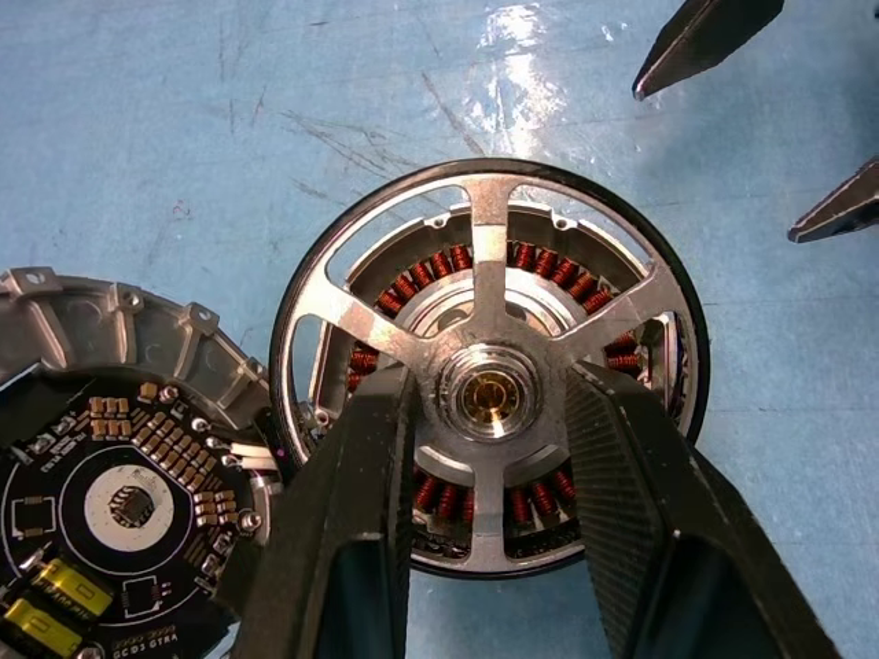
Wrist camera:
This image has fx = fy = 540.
> I need the width of the small hub located at 489,387. Report lengths in centimeters. Tell me briefly.
Around 1.9 centimeters, I'd say.
